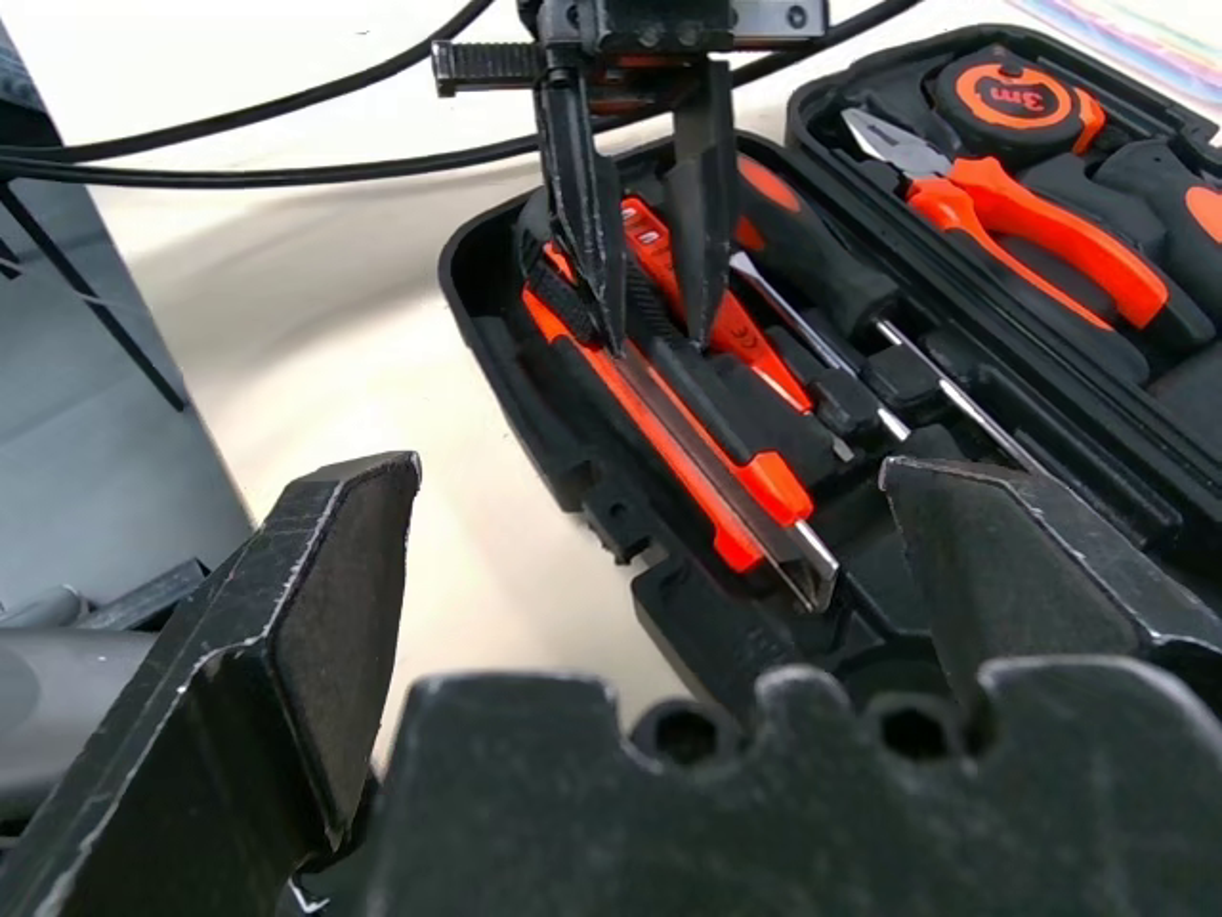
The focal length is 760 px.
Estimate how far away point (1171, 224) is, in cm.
23.9
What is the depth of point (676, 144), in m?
0.220
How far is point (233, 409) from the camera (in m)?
0.233
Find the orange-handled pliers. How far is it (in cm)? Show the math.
Location: (969, 195)
Opposite edges: (842, 114), (1203, 343)
Size in the image = √((1203 − 842)² + (343 − 114)²) = 428 px
Physical size ≈ 13.8 cm
Depth = focal length × physical size / size in the image = 760 × 13.8 / 428 = 24.5 cm
